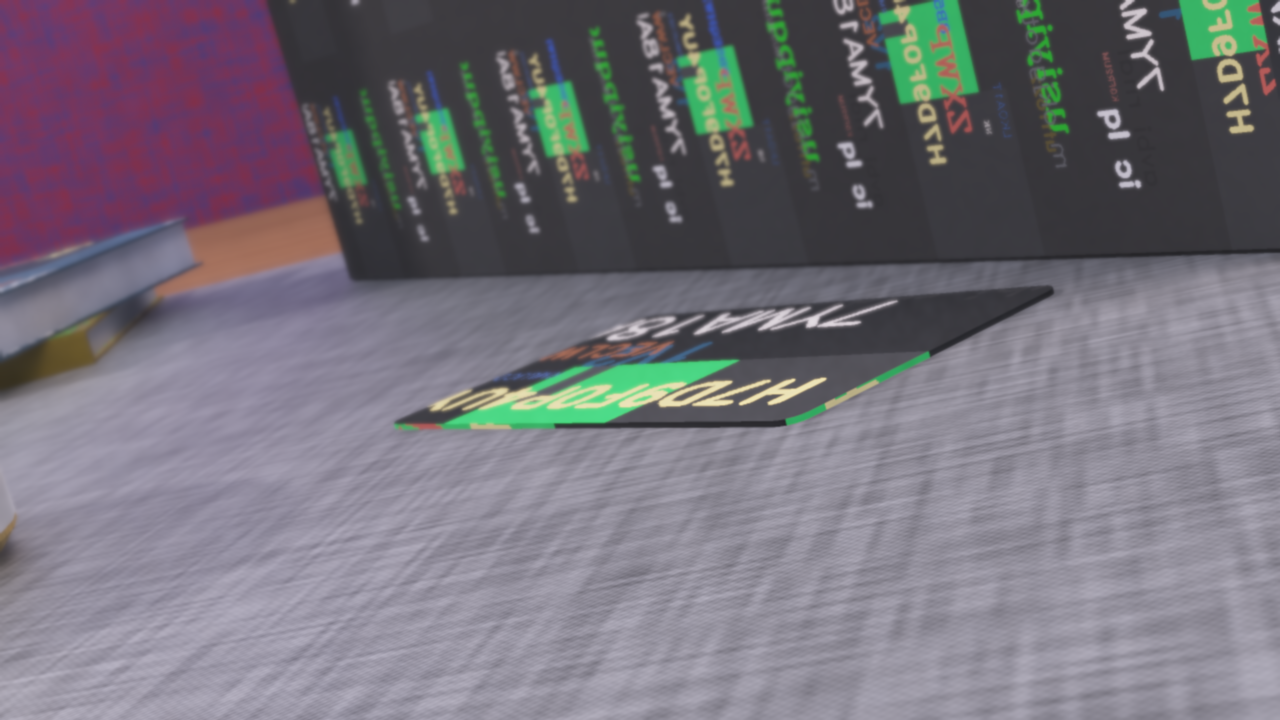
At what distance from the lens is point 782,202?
31.9 cm

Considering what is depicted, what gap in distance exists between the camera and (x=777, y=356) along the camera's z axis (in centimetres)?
24.9

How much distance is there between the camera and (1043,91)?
25.7 centimetres

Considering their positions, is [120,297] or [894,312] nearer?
[894,312]

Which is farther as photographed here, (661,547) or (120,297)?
(120,297)

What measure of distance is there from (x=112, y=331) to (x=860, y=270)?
0.934 ft

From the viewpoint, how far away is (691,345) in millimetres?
274

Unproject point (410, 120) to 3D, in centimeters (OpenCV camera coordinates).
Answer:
(-5.4, -5.6, 43.6)

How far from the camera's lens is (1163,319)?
215 mm

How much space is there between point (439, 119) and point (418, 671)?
27.4 cm

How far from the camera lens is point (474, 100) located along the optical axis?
0.405 metres

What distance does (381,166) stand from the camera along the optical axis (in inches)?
18.08

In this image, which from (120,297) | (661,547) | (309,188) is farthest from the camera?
(309,188)

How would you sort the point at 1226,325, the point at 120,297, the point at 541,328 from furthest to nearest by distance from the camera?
the point at 120,297, the point at 541,328, the point at 1226,325

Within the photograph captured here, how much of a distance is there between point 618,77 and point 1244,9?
0.149m

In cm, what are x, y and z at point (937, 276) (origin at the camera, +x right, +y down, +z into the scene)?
(4.5, -1.3, 28.0)

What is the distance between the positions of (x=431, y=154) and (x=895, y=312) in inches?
7.83

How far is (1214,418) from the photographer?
6.79 inches

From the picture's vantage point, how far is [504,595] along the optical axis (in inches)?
7.02

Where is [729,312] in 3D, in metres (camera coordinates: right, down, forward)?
(0.014, -0.007, 0.293)

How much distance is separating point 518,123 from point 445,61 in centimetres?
3.1

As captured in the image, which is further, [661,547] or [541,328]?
[541,328]

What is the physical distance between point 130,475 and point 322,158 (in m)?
0.204
